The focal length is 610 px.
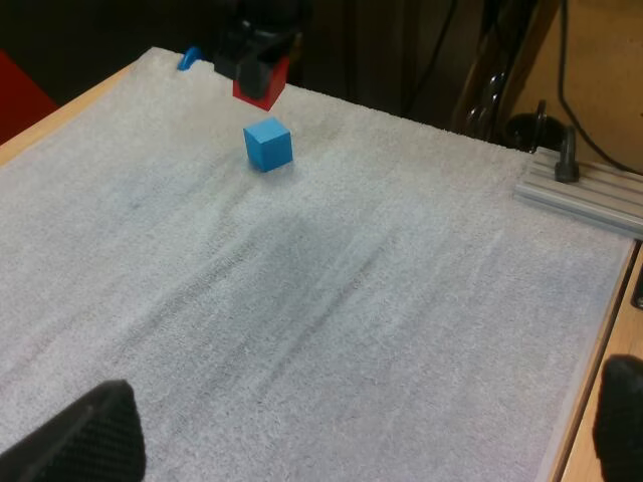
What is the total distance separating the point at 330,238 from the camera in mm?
509

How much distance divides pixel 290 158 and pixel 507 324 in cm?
26.3

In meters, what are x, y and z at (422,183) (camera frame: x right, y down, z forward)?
(0.081, -0.063, 0.564)

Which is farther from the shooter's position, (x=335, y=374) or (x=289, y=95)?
(x=289, y=95)

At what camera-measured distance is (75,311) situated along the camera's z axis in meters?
0.453

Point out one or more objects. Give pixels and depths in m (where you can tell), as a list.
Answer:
- rail (583, 185): 0.547 m
- blue cube (268, 144): 0.561 m
- red cube (271, 88)

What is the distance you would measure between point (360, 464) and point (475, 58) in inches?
35.17

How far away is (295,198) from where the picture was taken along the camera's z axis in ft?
1.794

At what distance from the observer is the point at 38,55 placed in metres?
1.058

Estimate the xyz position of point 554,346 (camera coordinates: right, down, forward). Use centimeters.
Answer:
(15.3, 6.6, 42.8)

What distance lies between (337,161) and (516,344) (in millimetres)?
253

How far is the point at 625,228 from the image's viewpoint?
51.4 centimetres

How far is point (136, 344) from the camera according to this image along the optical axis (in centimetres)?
43.3

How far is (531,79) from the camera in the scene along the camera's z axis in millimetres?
1165

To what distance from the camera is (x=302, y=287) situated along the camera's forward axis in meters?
0.469

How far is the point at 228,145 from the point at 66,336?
0.252m

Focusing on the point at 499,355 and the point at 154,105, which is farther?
the point at 154,105
